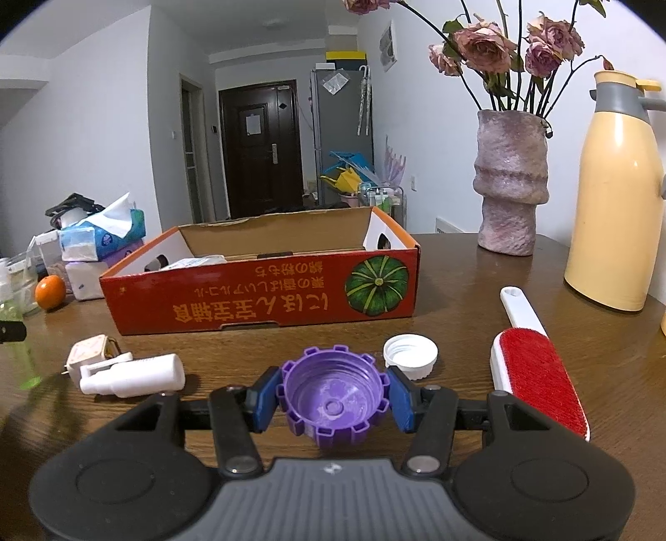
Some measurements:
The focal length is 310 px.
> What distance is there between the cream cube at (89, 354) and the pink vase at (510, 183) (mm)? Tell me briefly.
That's roughly 567 mm.
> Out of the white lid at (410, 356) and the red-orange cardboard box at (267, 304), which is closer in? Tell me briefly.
The white lid is closer to the camera.
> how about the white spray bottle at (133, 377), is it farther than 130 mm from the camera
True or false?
True
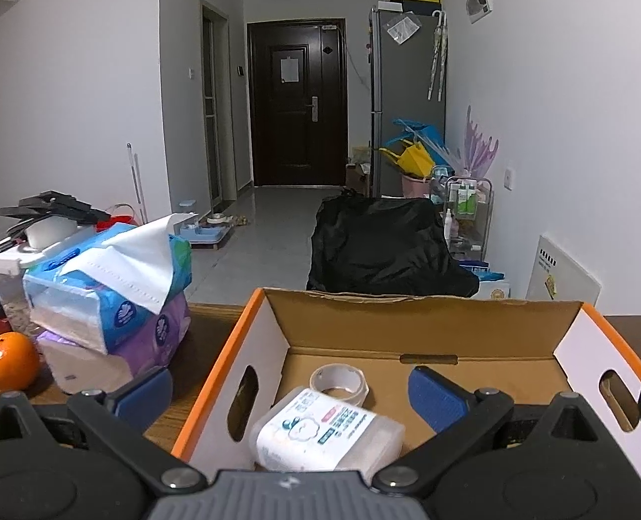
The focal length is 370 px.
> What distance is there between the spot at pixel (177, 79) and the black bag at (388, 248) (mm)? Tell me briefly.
That's roughly 2128 mm.
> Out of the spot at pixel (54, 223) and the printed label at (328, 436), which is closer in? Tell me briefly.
The printed label at (328, 436) is closer to the camera.
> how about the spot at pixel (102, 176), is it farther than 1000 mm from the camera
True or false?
True
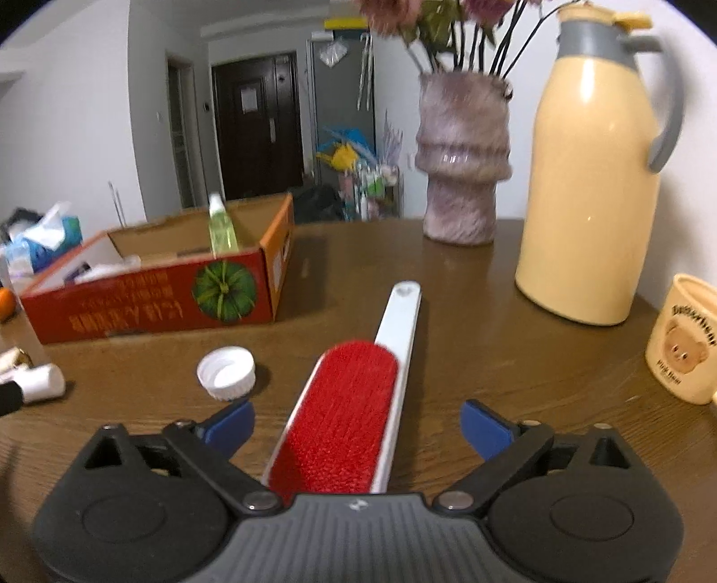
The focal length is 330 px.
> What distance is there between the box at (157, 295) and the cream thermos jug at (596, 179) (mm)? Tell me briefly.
That's roughly 389 mm.
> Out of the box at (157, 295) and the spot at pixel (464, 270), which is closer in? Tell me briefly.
The box at (157, 295) is closer to the camera.
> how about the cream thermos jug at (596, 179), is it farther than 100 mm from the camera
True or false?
True
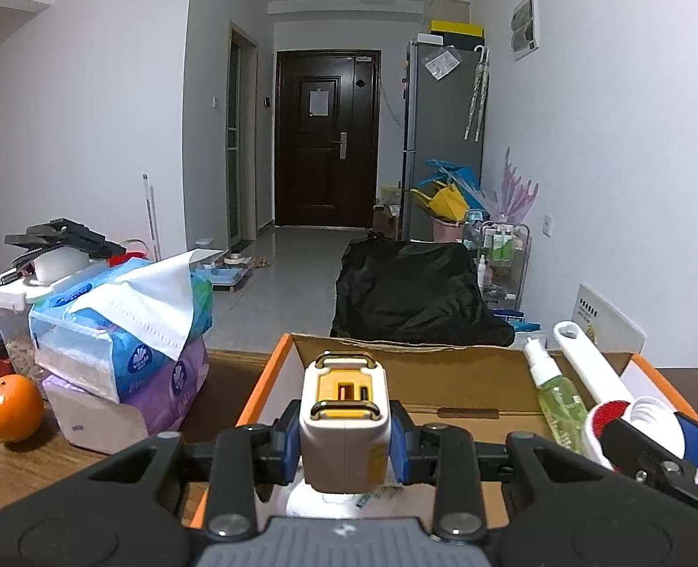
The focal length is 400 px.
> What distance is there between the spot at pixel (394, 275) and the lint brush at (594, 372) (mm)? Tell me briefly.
That's roughly 1112 mm.
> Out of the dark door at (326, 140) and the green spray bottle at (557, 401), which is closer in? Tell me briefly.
The green spray bottle is closer to the camera.
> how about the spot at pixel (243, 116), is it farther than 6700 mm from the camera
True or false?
False
